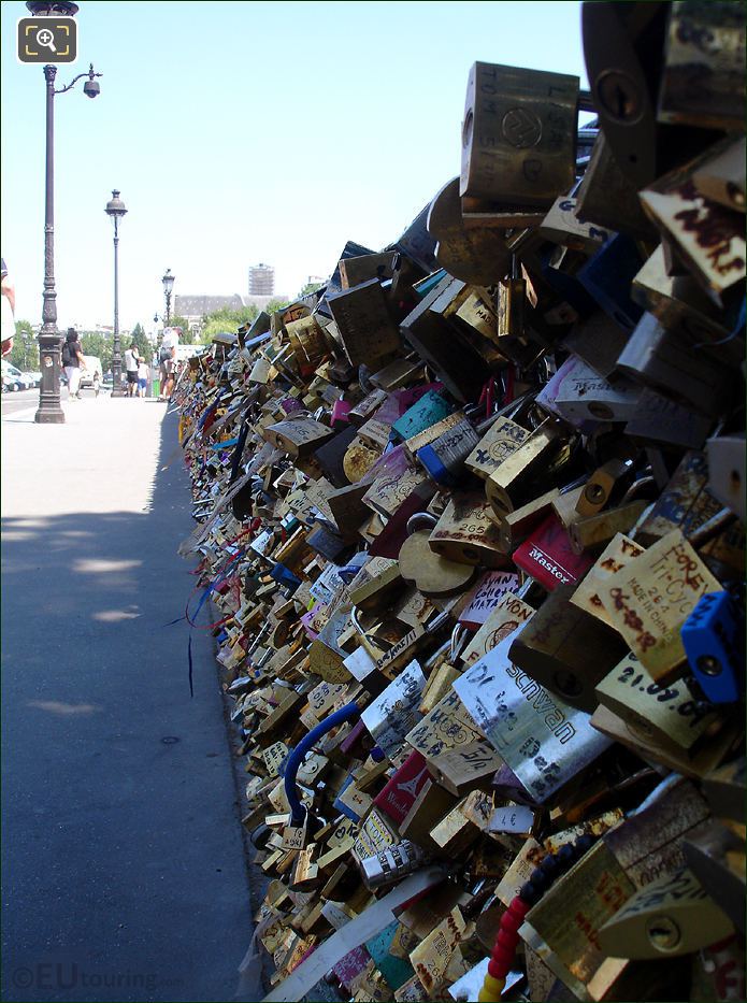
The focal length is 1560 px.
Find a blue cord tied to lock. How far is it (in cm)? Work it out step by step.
Position in the image: (301, 755)
Edges: (290, 824), (354, 700)
Span in the image = sqrt((354 - 290)**2 + (824 - 700)**2) = 140 px
Real span ~ 7.4 cm
Distance from the camera = focal length * real span / span in the image = 1560 * 7.4 / 140 = 82.5 cm
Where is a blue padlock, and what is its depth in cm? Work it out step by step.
Position in the image: (614, 280)
Edges: (609, 238), (623, 329)
Span in the image = sqrt((623 - 609)**2 + (329 - 238)**2) = 92 px
Real span ~ 3.5 cm
Distance from the camera = focal length * real span / span in the image = 1560 * 3.5 / 92 = 59.3 cm
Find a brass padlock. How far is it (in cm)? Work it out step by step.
Position in the image: (518, 134)
Edges: (515, 203), (521, 69)
Span in the image = sqrt((521 - 515)**2 + (203 - 69)**2) = 134 px
Real span ~ 5.2 cm
Distance from the camera = focal length * real span / span in the image = 1560 * 5.2 / 134 = 60.5 cm
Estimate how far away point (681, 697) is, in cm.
51.8
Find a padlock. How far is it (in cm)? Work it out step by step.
Position in the image: (658, 601)
Edges: (643, 663), (675, 530)
Span in the image = sqrt((675 - 643)**2 + (663 - 530)**2) = 137 px
Real span ~ 4.6 cm
Distance from the camera = focal length * real span / span in the image = 1560 * 4.6 / 137 = 52.4 cm
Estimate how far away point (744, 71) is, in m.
0.45
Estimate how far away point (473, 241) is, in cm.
67.6
